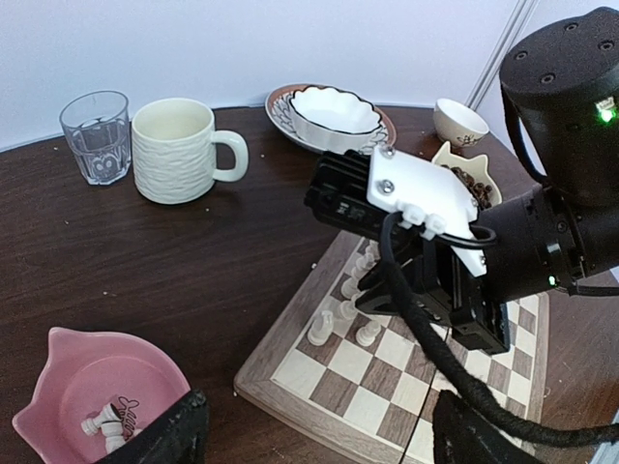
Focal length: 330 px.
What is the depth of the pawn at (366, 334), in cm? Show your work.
Actual size: about 2.4 cm
Opposite edges: (358, 343), (378, 323)
Size in pixels = sqrt((378 - 358)^2 + (343 - 323)^2) = 28 px
Distance from the camera = focal length * actual size / size in pixels = 330 * 2.4 / 28 = 28.3 cm
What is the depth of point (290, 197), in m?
0.39
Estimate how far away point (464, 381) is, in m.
0.08
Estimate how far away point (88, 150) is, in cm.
29.1
